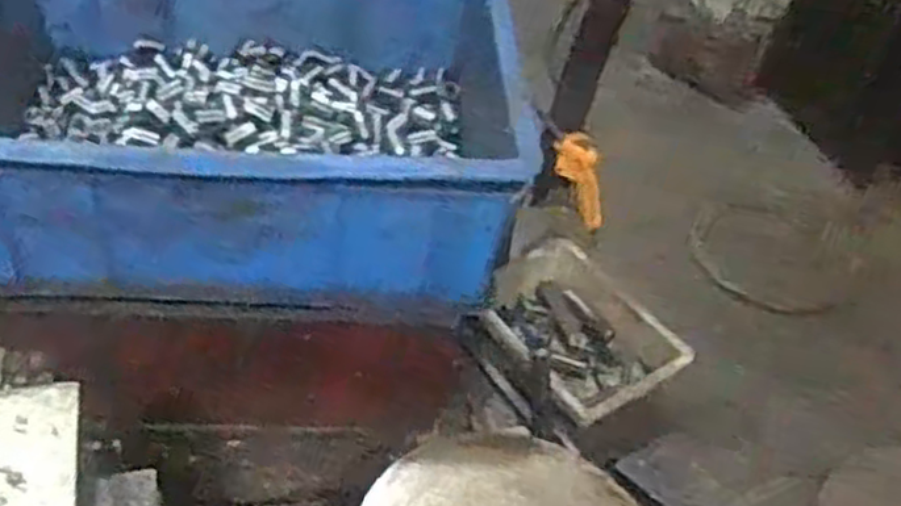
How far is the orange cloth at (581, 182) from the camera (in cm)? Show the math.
Opposite edges: (580, 132), (586, 230)
True span ≈ 10.4 cm
Apparent span = √((586 − 580)² + (230 − 132)²) = 98 px
Focal length ≈ 910 px
Distance = focal length × true span ÷ apparent span = 910 × 10.4 ÷ 98 = 96.6 cm
